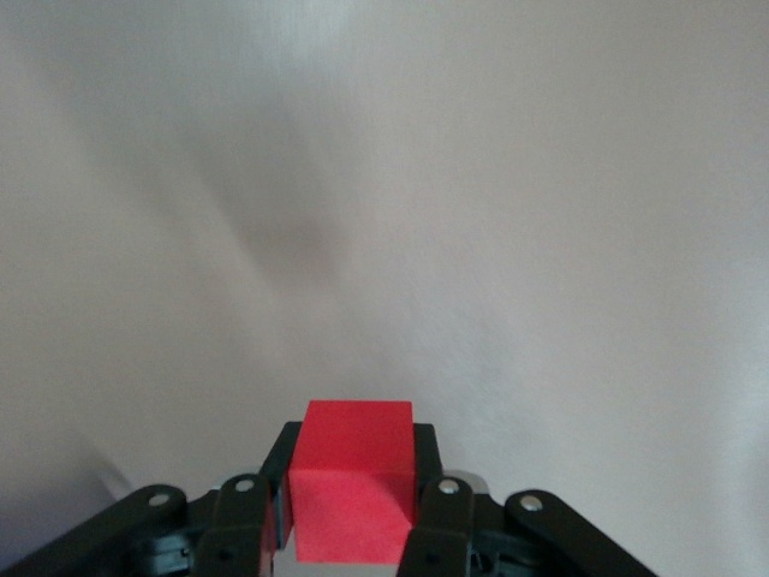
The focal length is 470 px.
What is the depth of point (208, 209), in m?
0.23
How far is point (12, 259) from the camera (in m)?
0.24
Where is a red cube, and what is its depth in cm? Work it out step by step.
Pixel: (351, 474)
Edges: (290, 482), (415, 482)
Apparent size = 415 - 290 = 125 px
True size ≈ 3.2 cm
Distance from the camera = focal length × true size / apparent size = 470 × 3.2 / 125 = 12.0 cm
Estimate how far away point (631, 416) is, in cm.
29.0
